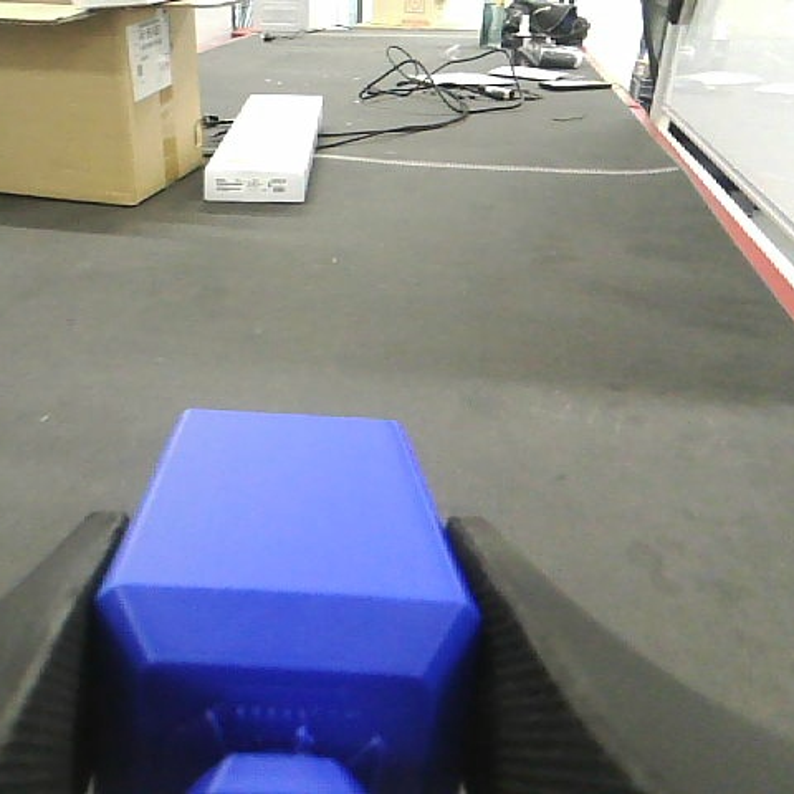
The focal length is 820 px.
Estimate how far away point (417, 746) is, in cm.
9.5
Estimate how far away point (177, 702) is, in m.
0.094
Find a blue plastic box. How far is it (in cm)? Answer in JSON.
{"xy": [288, 612], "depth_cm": 9.4}
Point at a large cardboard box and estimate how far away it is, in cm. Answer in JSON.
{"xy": [10, 106], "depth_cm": 108.7}
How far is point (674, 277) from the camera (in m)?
0.888
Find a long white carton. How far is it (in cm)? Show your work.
Pixel: (263, 146)
Opposite edges: (215, 148), (315, 148)
Size in pixels = 315 − 215 = 100 px
Actual size ≈ 14.7 cm
Distance = focal length × actual size ÷ size in pixels = 820 × 14.7 ÷ 100 = 120.5 cm
